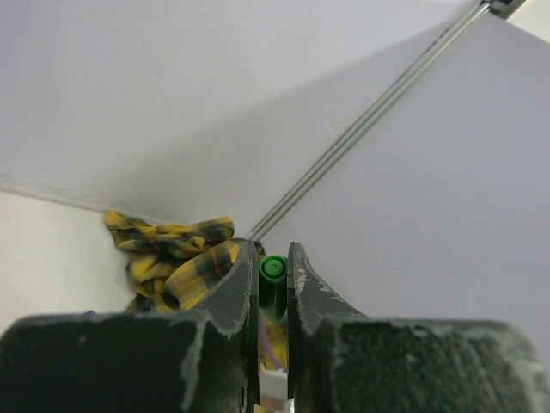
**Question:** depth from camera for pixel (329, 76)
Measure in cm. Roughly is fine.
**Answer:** That's 76 cm.

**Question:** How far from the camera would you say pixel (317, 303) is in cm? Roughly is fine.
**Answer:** Somewhere near 8 cm.

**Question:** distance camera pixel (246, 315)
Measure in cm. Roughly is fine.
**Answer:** About 7 cm from the camera.

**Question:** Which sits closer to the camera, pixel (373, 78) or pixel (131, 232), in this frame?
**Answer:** It looks like pixel (131, 232) is nearer.

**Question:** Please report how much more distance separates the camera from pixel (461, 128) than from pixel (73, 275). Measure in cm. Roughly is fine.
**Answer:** 29 cm behind.

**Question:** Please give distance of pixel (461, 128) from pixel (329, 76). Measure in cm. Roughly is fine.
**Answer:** They're about 35 cm apart.

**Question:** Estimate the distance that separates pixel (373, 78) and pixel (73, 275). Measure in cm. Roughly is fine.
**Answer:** I'd say 78 cm.

